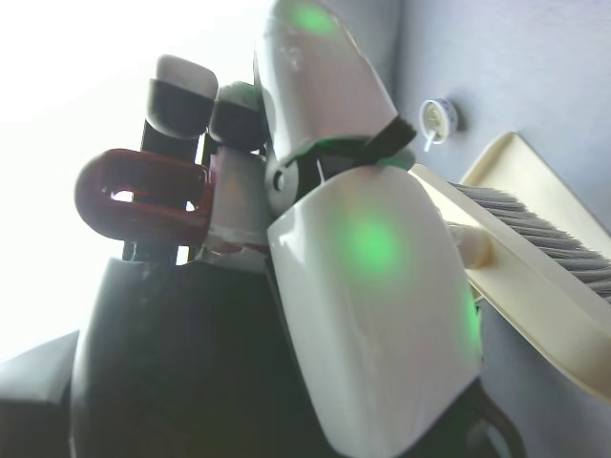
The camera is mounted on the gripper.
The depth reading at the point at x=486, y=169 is 0.234 m.
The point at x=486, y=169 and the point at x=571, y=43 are 0.100 m apart.
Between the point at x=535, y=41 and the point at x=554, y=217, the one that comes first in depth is the point at x=535, y=41.
